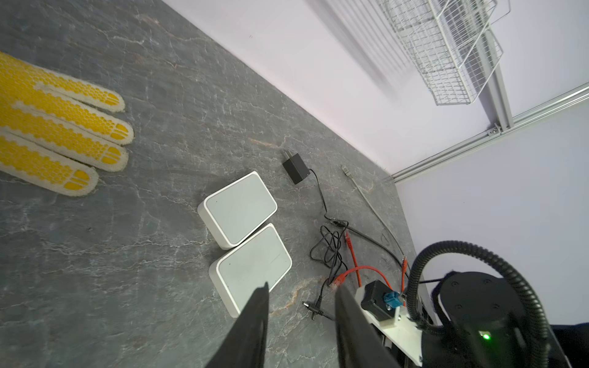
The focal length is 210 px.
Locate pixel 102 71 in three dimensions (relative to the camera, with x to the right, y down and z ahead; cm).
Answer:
(-24.1, -12.6, 25.4)

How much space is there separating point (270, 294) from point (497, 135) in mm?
895

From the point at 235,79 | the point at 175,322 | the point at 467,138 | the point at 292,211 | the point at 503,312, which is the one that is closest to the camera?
the point at 503,312

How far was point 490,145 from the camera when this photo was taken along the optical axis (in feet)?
2.43

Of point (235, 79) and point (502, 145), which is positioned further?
point (502, 145)

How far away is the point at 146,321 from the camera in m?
0.20

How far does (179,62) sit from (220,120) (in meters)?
0.11

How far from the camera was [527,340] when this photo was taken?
0.552 ft

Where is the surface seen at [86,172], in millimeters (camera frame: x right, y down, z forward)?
(-208, -8, 202)

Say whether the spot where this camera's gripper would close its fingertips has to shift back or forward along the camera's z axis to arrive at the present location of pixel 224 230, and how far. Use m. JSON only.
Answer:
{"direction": "forward", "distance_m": 0.166}

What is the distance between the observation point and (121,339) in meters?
0.18

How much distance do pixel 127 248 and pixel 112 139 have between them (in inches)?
4.50

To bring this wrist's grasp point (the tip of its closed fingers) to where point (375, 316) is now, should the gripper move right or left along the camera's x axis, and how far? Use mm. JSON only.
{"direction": "right", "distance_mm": 92}

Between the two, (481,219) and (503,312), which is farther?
(481,219)

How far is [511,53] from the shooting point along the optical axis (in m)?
0.49

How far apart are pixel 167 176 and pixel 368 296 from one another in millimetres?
284

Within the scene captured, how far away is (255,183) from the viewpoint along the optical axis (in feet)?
1.07

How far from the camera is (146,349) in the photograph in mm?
189

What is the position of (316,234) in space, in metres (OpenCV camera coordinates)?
(0.037, 0.100, 0.413)

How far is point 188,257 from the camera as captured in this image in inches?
9.49

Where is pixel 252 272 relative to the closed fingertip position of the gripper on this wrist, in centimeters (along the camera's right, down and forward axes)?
(-5.8, 5.8, 17.0)

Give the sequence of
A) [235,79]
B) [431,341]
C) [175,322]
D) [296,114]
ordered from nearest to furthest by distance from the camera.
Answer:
1. [175,322]
2. [431,341]
3. [235,79]
4. [296,114]

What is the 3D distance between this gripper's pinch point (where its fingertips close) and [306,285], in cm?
27.4

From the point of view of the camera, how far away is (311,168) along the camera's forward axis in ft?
1.60

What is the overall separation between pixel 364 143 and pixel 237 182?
1.868 ft

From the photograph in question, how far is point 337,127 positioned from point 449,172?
0.51 metres
